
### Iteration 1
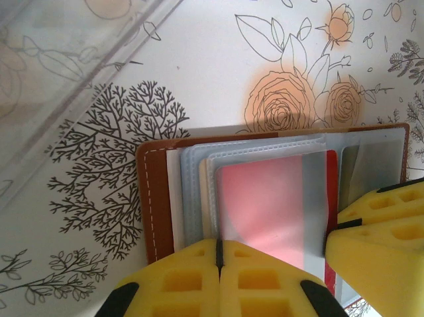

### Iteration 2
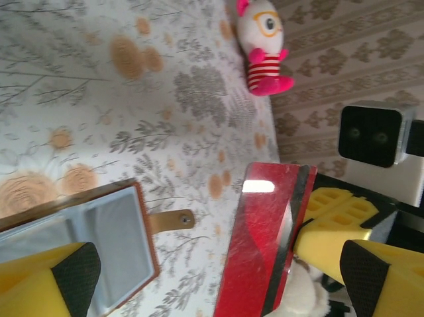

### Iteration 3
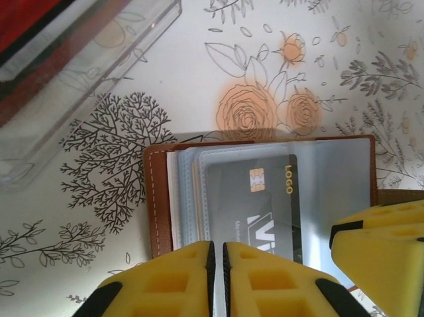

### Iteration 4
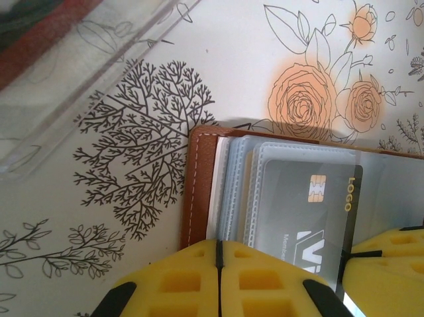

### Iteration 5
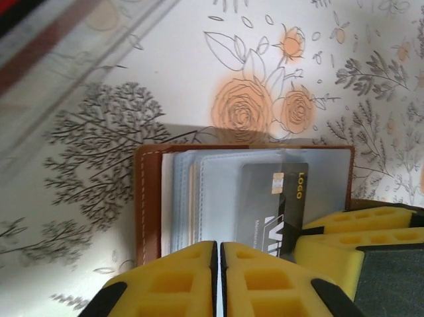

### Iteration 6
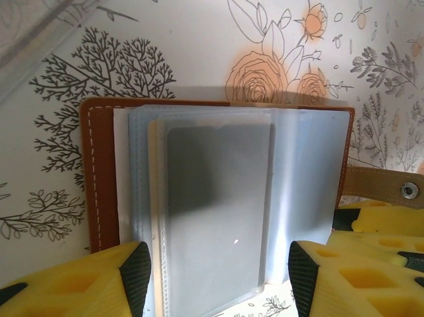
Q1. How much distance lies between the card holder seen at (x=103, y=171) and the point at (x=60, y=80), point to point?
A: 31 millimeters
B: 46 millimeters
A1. A: 31 millimeters

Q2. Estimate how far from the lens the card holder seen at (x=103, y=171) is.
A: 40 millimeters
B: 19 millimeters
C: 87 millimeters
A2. C: 87 millimeters

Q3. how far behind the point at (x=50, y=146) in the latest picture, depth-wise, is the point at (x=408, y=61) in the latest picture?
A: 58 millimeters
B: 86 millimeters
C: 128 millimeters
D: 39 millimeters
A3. C: 128 millimeters

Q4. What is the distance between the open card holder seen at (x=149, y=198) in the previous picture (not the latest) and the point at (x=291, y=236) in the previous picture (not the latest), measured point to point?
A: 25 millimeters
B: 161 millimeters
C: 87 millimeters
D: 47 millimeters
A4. C: 87 millimeters

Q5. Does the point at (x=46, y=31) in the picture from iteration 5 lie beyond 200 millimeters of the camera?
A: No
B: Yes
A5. A: No

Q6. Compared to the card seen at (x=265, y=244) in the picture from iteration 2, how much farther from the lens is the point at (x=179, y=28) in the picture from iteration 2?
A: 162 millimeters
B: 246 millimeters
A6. B: 246 millimeters

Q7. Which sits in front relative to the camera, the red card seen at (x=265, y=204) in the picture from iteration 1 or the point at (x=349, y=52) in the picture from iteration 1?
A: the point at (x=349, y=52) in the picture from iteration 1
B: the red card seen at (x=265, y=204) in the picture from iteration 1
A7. B: the red card seen at (x=265, y=204) in the picture from iteration 1

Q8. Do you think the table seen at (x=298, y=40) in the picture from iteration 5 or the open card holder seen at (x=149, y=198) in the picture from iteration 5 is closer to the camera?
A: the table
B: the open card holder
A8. B: the open card holder

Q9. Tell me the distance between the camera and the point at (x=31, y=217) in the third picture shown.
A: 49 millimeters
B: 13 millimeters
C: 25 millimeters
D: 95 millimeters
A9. D: 95 millimeters

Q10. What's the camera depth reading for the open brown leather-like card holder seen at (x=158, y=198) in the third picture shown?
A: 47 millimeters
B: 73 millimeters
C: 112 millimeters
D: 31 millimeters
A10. C: 112 millimeters

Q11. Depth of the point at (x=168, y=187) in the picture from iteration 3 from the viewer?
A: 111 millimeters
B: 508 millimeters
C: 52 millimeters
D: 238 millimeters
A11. A: 111 millimeters

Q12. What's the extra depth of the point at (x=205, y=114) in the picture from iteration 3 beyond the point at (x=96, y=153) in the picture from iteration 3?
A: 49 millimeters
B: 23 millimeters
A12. B: 23 millimeters

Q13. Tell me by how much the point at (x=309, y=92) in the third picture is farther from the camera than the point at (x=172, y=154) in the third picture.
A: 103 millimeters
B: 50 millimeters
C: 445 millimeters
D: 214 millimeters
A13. B: 50 millimeters

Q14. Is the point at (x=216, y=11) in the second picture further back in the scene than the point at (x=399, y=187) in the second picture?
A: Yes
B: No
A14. A: Yes

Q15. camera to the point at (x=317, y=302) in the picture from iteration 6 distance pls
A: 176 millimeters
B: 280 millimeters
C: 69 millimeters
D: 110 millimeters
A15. C: 69 millimeters

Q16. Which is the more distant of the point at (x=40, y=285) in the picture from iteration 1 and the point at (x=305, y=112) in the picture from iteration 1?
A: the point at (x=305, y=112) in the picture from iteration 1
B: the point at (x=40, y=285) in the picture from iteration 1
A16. A: the point at (x=305, y=112) in the picture from iteration 1

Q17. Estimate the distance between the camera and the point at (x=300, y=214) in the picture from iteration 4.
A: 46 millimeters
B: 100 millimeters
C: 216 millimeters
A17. B: 100 millimeters

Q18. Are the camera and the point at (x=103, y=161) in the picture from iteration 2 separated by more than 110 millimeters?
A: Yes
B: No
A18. A: Yes

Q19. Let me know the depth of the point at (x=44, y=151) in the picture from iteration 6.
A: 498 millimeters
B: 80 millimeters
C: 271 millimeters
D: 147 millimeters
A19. B: 80 millimeters

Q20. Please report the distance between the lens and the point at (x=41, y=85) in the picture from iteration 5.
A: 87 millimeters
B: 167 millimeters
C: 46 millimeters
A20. A: 87 millimeters

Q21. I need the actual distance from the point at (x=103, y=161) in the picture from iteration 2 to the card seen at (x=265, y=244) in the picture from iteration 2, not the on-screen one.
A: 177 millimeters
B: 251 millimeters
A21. A: 177 millimeters

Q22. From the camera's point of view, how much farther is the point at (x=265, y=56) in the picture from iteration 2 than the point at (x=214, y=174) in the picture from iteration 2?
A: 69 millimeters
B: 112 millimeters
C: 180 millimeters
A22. B: 112 millimeters

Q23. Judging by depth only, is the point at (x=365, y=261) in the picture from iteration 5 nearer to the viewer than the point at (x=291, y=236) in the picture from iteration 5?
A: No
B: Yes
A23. B: Yes

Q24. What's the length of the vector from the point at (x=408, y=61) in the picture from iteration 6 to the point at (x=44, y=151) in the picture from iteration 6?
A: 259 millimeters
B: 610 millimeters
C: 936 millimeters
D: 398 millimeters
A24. A: 259 millimeters

